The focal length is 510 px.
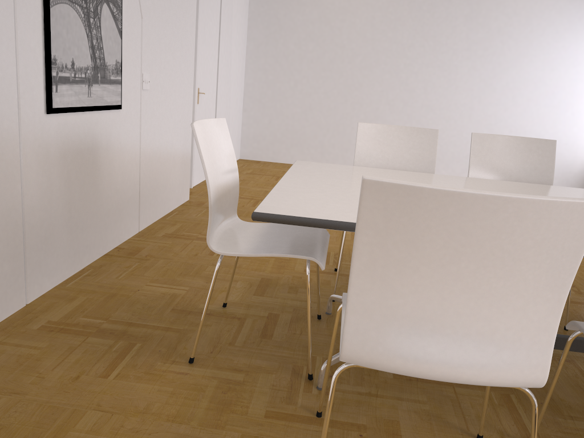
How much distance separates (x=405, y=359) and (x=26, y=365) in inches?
57.9

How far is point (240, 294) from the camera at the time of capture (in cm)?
270

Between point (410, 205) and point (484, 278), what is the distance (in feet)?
0.78

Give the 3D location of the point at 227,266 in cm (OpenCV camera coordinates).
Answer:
(-40, 35, 310)

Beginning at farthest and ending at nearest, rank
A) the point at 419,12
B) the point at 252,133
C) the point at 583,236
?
the point at 252,133 > the point at 419,12 > the point at 583,236

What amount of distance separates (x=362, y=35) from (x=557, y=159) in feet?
10.6

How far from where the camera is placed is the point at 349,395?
6.16 ft

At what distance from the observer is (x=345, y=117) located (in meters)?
7.30

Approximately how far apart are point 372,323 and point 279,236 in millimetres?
995

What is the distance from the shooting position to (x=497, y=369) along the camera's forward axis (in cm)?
113

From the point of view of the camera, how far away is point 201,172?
5.54 meters

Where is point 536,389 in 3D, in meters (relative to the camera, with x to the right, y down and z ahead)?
(0.98, 0.73, 2.02)

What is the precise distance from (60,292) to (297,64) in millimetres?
5436

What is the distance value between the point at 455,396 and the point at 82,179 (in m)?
2.14

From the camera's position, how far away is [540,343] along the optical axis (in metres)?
1.13

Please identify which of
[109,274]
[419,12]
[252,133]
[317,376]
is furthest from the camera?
[252,133]

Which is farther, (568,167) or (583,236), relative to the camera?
(568,167)

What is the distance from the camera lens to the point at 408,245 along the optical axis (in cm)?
107

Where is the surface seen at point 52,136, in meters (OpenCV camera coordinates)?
(-1.15, -0.35, 2.44)

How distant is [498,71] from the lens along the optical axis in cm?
692

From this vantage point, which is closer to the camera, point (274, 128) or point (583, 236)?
point (583, 236)

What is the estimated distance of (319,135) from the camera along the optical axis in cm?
740

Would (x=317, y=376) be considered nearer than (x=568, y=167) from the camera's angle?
Yes
